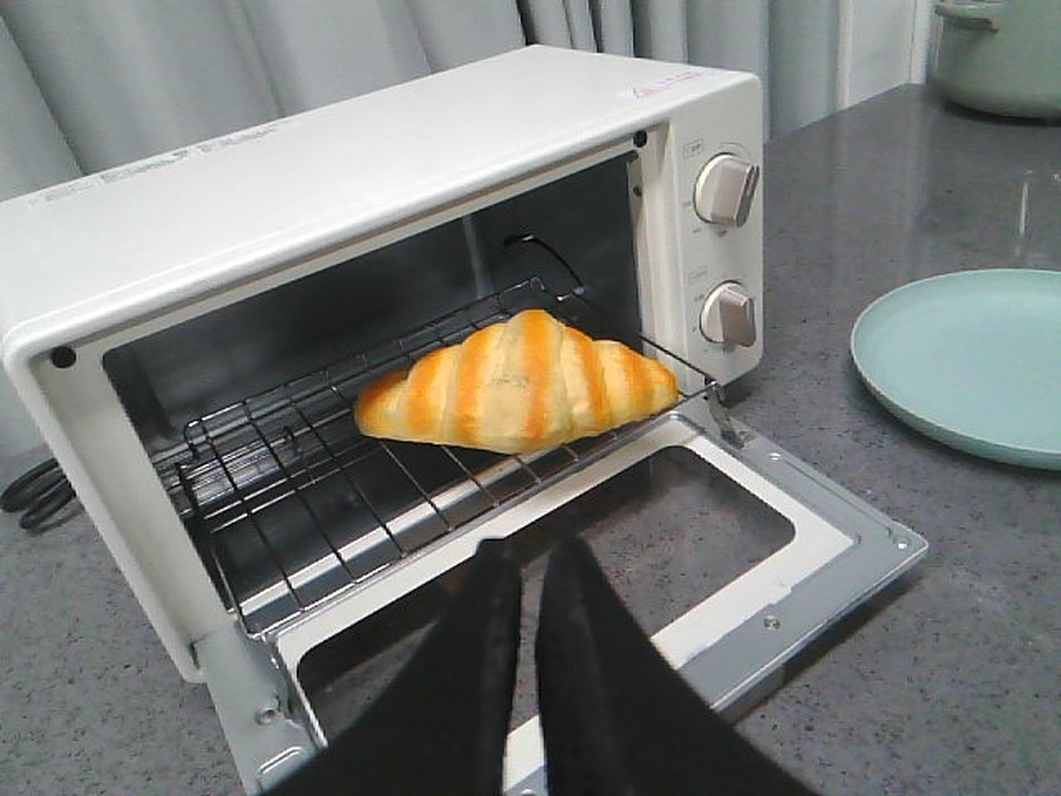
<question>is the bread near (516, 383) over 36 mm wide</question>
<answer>Yes</answer>
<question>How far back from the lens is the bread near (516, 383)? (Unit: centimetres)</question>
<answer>Approx. 37.0 cm</answer>
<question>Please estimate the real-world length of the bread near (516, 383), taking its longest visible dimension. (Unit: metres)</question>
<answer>Approx. 0.139 m</answer>
